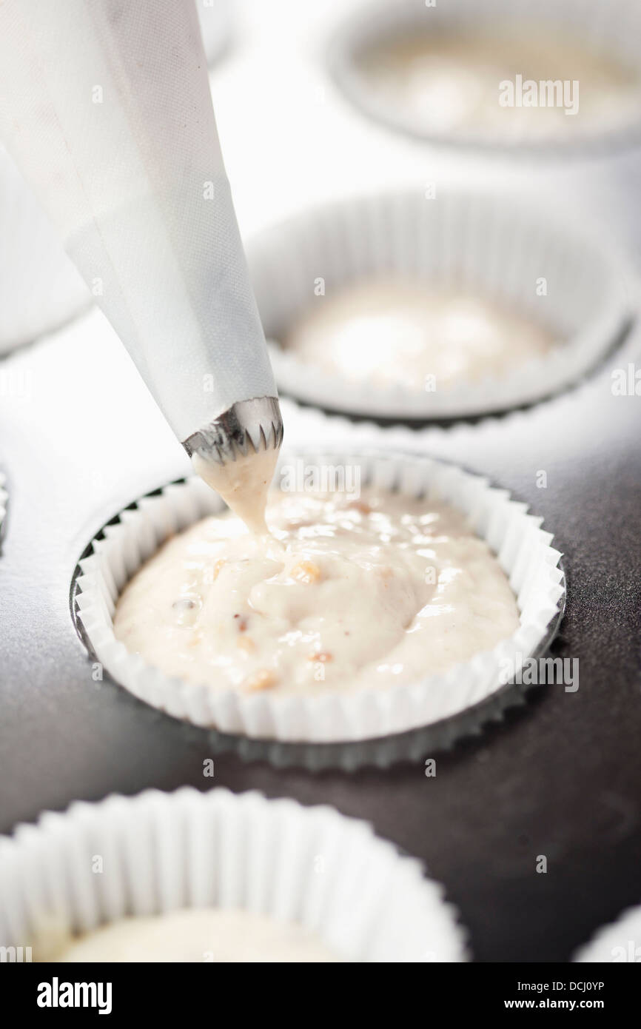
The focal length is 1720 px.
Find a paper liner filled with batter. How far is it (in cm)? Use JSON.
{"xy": [334, 705], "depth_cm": 23.0}
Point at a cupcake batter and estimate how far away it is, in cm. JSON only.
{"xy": [318, 597], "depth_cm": 24.3}
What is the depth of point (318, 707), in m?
0.23
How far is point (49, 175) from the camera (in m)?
0.22
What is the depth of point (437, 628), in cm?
24.5
